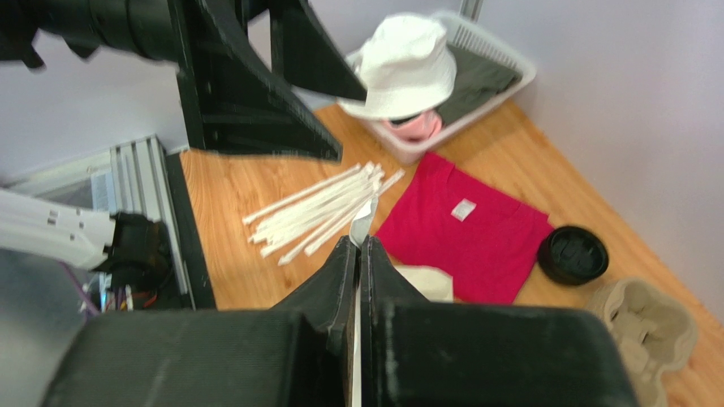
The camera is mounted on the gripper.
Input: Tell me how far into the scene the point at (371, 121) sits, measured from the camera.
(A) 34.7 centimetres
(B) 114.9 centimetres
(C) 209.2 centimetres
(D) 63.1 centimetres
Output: D
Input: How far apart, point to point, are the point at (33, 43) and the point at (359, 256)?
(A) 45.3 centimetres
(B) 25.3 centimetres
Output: B
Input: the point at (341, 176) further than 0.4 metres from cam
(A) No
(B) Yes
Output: B
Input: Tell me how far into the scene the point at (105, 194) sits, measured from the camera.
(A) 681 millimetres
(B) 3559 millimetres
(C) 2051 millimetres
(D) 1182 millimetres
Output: A
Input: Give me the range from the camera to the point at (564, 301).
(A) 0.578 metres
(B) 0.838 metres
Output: A
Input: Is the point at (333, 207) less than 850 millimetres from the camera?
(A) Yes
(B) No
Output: A
